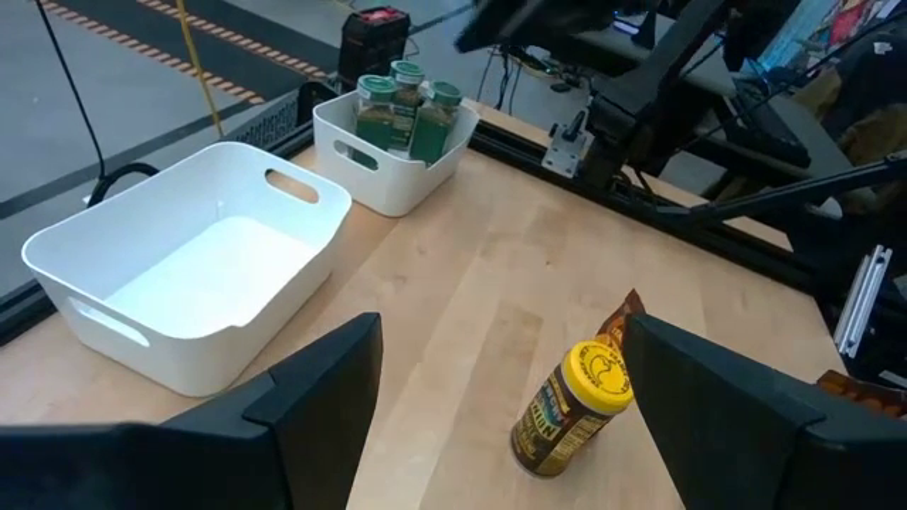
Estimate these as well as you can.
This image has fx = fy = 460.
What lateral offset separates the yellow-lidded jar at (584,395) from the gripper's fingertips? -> 6.8 cm right
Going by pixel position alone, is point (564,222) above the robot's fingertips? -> yes
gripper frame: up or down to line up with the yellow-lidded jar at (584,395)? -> down
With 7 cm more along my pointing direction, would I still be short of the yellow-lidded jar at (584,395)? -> yes
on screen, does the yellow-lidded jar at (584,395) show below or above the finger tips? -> below
